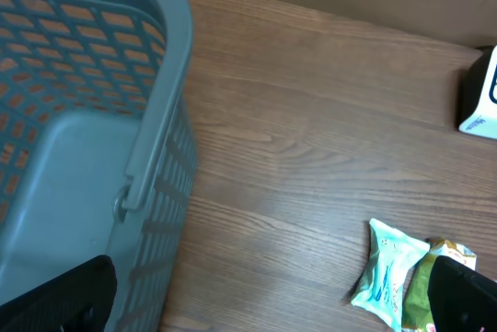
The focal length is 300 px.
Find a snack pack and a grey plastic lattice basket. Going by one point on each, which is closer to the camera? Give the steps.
Snack pack: at (398, 250), depth ≈ 40.9 cm
Grey plastic lattice basket: at (85, 148), depth ≈ 45.7 cm
Compare the depths: 40.9 < 45.7
Closer: snack pack
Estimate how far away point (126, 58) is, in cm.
30.1
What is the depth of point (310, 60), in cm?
51.2
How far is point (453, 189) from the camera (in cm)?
46.1
